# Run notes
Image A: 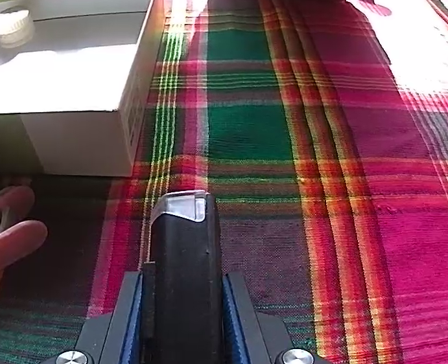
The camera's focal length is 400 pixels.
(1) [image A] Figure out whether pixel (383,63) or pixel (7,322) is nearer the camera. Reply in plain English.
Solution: Between pixel (7,322) and pixel (383,63), the one that comes first in depth is pixel (7,322).
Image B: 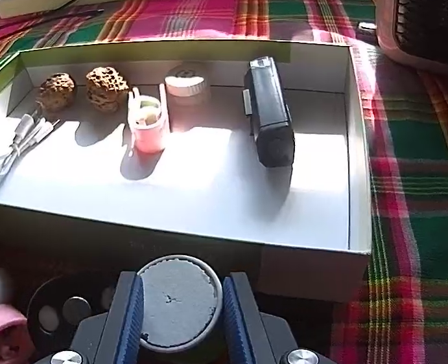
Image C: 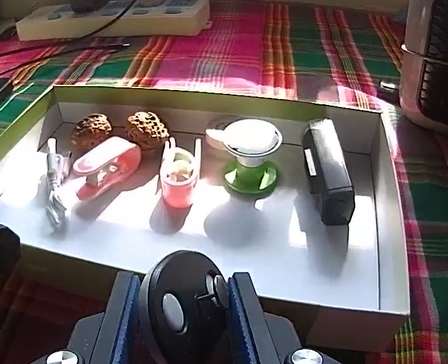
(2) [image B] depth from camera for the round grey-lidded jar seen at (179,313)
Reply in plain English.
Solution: The round grey-lidded jar seen at (179,313) has a depth from the camera of 120 millimeters.
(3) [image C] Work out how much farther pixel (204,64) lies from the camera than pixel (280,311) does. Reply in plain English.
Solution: Compared with pixel (280,311), pixel (204,64) is farther from the lens by 214 millimeters.
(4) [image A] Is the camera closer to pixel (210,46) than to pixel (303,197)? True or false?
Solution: False
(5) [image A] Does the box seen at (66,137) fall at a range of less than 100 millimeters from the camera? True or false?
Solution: False
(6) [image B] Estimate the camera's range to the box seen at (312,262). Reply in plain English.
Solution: The estimated depth of the box seen at (312,262) from the camera is 133 millimeters.
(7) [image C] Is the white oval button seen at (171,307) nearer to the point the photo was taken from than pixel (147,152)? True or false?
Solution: True
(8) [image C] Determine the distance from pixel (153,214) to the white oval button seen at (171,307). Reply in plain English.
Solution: The real-world distance between pixel (153,214) and the white oval button seen at (171,307) is approximately 127 millimeters.
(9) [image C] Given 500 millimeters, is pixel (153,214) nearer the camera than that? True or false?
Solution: True
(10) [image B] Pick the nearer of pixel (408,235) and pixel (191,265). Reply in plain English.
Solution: Between pixel (408,235) and pixel (191,265), the lens is nearest to pixel (191,265).
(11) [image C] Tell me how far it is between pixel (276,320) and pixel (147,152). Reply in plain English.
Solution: The distance separating pixel (276,320) and pixel (147,152) is roughly 177 millimeters.
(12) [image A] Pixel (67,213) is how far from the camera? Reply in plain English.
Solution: Pixel (67,213) has a depth from the camera of 147 millimeters.
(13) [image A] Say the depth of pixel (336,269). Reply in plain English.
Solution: The image puts pixel (336,269) at a depth of 136 millimeters.
